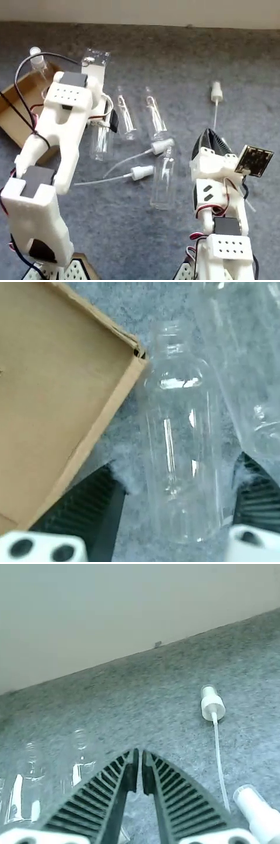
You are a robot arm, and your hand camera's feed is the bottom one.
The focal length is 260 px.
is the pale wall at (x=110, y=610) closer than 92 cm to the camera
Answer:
yes
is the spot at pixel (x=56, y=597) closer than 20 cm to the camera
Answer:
no
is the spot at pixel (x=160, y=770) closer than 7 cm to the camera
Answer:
no
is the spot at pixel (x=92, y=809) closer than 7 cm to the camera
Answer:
no
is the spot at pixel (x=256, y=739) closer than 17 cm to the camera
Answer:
no
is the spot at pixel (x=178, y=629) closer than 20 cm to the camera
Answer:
no
